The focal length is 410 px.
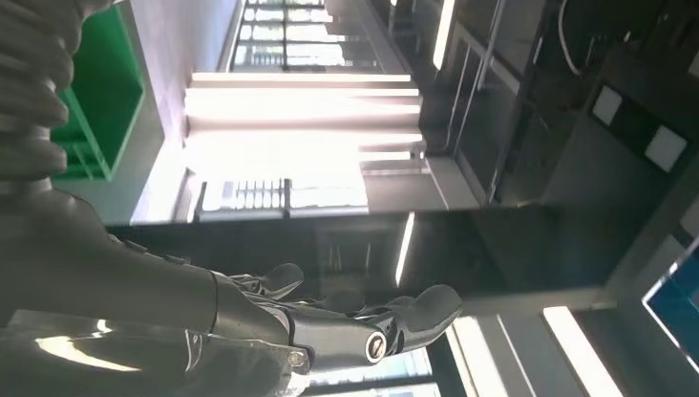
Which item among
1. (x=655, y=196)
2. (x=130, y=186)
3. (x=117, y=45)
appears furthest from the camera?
(x=130, y=186)

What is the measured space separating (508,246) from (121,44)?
0.602m

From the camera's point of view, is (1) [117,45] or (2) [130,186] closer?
(1) [117,45]

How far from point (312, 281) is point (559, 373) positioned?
2435 millimetres

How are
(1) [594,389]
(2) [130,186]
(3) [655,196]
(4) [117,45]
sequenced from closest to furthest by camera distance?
1. (3) [655,196]
2. (4) [117,45]
3. (2) [130,186]
4. (1) [594,389]

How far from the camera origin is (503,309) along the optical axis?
1.507ft

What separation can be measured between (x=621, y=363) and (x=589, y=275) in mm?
2225

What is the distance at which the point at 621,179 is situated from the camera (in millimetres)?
426

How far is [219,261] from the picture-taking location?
0.426 metres

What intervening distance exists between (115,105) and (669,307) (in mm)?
1763

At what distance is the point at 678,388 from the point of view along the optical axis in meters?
1.923

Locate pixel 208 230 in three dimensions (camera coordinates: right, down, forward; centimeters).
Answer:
(-15.5, 3.5, 45.3)

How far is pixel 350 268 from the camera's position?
0.442m

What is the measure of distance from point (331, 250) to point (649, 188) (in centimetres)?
32.2

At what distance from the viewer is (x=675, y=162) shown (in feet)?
1.206

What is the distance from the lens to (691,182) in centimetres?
36.7

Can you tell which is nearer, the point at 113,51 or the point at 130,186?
the point at 113,51

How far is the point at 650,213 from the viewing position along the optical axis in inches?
15.50

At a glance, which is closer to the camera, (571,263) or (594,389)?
(571,263)

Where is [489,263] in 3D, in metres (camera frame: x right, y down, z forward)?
(0.158, 0.073, 0.464)

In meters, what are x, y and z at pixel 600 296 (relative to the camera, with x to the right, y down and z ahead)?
(0.281, 0.109, 0.459)

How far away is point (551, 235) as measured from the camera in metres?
0.498

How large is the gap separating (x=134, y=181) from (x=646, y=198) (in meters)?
1.040
